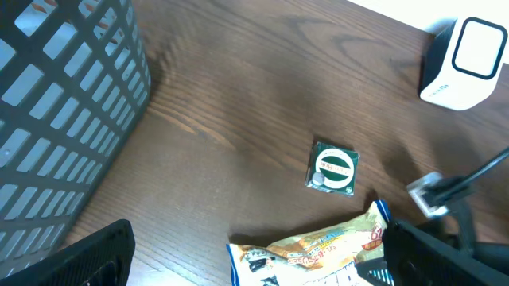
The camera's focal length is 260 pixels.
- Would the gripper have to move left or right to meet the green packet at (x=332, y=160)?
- Should be right.
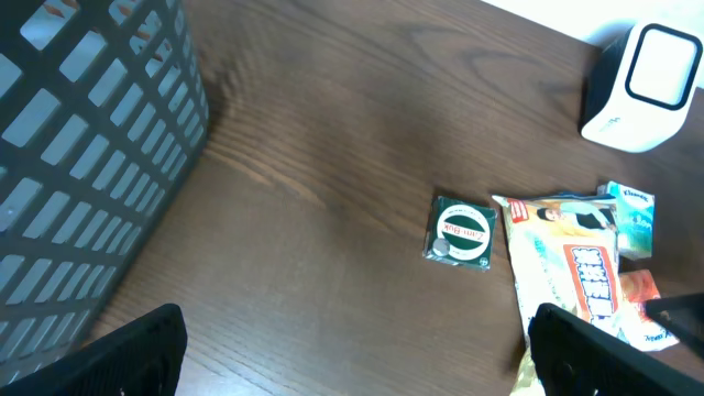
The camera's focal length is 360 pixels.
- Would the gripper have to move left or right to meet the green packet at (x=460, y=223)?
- Should be right.
